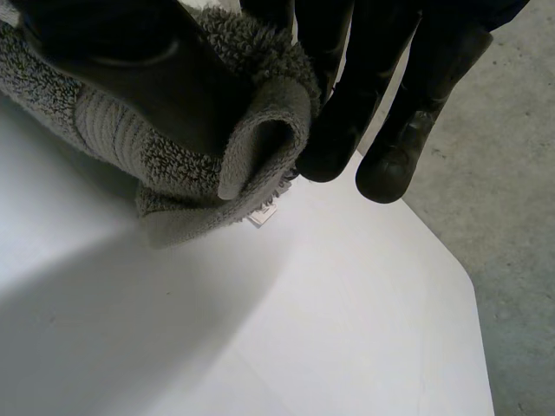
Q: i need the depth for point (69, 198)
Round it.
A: 0.21 m.
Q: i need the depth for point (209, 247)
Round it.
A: 0.25 m.
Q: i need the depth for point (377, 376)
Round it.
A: 0.29 m.
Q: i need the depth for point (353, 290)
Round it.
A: 0.34 m.
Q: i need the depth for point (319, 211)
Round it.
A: 0.40 m.
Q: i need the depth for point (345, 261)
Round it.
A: 0.37 m.
